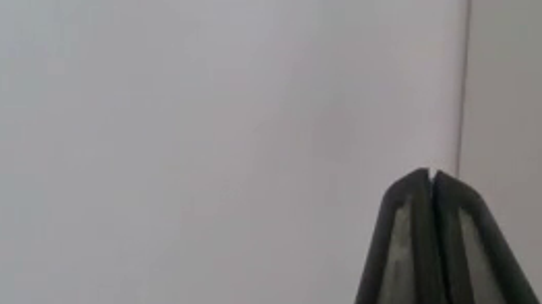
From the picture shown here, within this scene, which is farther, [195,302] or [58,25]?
[195,302]

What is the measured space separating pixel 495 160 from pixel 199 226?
0.340 m

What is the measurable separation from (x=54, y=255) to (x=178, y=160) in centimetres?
18.8

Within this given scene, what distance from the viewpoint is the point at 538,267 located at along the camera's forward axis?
0.471m

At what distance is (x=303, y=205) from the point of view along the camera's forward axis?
2.457ft

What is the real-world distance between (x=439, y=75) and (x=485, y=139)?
9.3cm

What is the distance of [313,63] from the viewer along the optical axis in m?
0.649

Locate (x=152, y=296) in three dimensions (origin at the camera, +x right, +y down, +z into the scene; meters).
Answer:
(-0.139, 0.173, 0.819)

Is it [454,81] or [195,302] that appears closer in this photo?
[454,81]

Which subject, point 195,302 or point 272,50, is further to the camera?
point 195,302

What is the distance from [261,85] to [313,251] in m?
0.228

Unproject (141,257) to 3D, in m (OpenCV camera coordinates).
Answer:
(-0.143, 0.120, 0.782)

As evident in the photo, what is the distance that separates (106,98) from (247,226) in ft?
0.677

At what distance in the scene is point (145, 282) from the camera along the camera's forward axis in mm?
805

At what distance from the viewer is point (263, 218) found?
757 millimetres

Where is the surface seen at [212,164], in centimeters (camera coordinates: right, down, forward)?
(-5.8, 1.4, 71.2)

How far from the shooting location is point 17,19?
61.8 cm

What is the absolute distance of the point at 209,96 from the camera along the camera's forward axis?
2.183ft

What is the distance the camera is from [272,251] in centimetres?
78.7

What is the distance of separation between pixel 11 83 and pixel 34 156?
7.8cm

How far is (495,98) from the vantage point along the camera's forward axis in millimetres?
554
